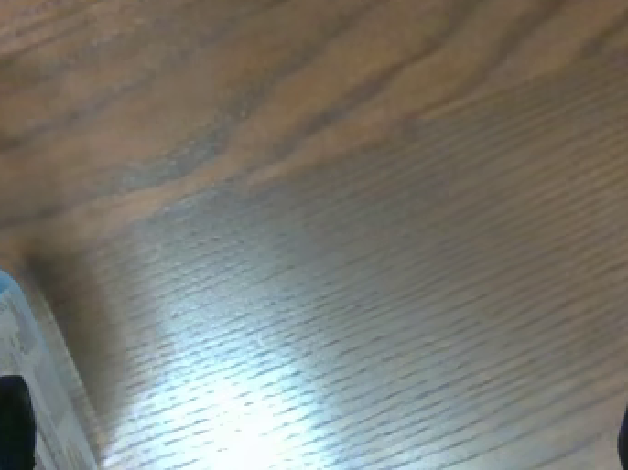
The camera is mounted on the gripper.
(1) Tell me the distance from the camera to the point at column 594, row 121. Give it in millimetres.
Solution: 233
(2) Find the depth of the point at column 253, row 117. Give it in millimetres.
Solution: 230
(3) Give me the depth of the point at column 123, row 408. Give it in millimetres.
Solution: 258
